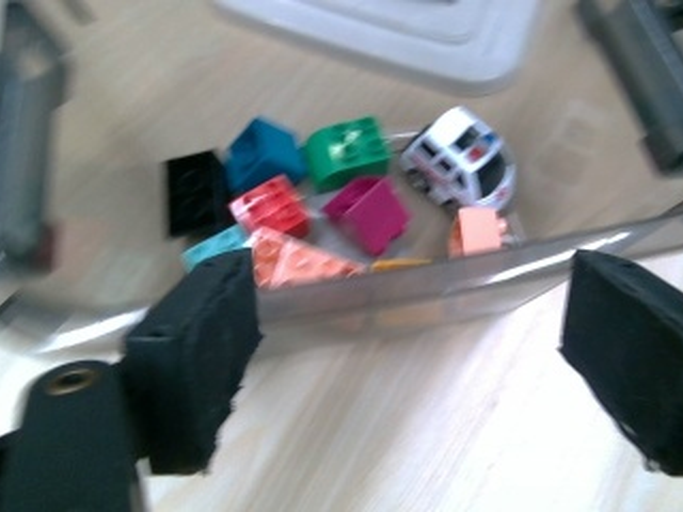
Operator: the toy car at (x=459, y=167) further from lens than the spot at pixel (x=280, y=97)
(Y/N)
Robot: N
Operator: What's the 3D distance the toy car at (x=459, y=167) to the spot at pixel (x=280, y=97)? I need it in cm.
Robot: 14 centimeters
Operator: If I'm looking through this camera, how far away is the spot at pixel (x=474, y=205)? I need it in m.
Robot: 0.25 meters
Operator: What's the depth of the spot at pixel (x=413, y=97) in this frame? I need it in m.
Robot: 0.32 meters
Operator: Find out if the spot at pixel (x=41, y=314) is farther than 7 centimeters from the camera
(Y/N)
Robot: Y
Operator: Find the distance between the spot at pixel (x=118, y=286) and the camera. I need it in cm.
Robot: 27 centimeters
